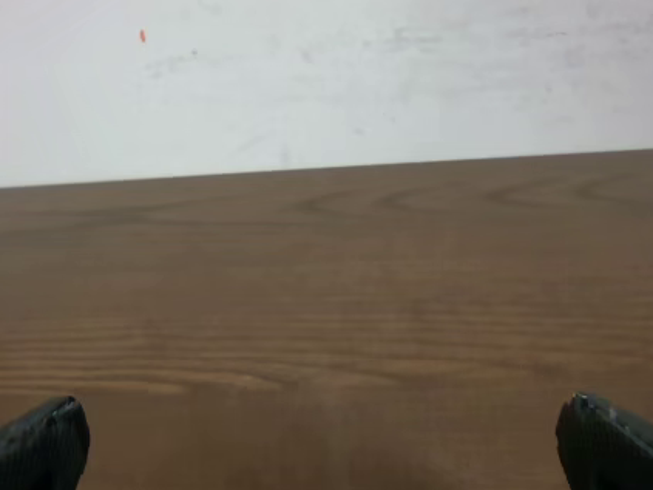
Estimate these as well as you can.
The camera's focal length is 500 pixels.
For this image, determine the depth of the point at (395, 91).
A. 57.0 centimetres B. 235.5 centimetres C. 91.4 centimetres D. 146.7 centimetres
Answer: A. 57.0 centimetres
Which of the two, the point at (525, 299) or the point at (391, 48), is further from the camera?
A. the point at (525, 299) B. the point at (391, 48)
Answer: B. the point at (391, 48)
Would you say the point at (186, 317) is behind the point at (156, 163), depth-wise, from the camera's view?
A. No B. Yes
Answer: A. No
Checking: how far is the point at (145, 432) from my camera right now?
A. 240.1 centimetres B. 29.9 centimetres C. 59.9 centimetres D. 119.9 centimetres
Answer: B. 29.9 centimetres
